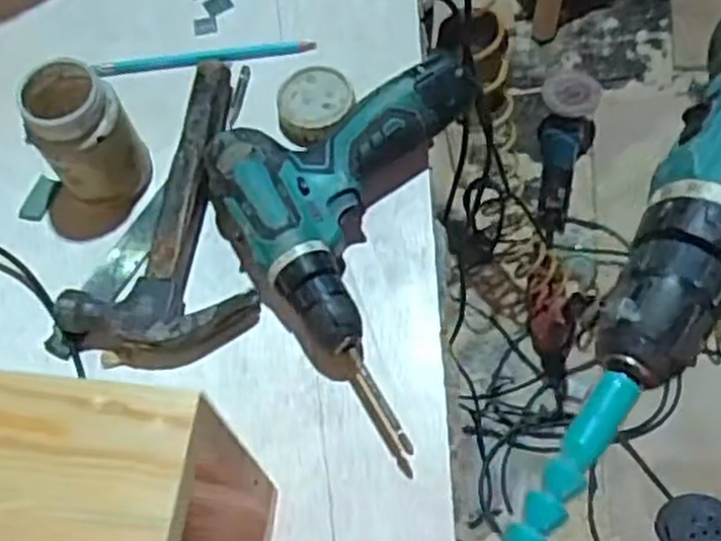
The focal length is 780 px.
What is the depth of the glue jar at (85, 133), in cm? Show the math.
Opposite edges: (35, 68), (135, 201)
True span ≈ 11.9 cm
Apparent span = √((135 − 35)² + (201 − 68)²) = 166 px
Depth = focal length × true span / apparent span = 780 × 11.9 / 166 = 55.9 cm
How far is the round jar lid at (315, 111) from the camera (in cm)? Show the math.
Opposite edges: (311, 66), (310, 146)
True span ≈ 6.2 cm
Apparent span = √((311 − 310)² + (146 − 66)²) = 80 px
Depth = focal length × true span / apparent span = 780 × 6.2 / 80 = 60.5 cm
